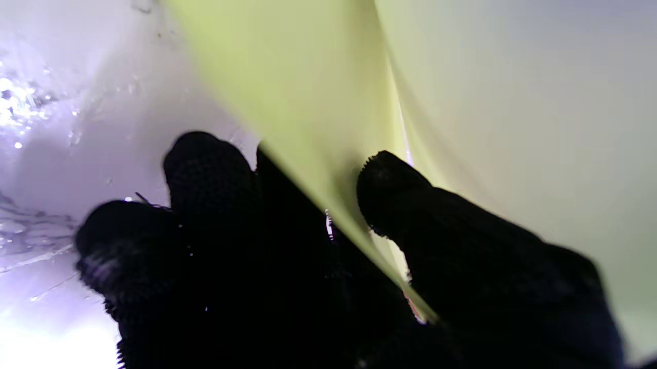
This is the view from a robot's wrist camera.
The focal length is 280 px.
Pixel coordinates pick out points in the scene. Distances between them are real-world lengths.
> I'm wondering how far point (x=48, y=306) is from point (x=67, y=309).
That's roughly 6 millimeters.
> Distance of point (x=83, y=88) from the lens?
That's 89 millimeters.
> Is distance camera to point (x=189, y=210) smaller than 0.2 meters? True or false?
True.
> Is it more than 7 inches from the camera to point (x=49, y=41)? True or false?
False.
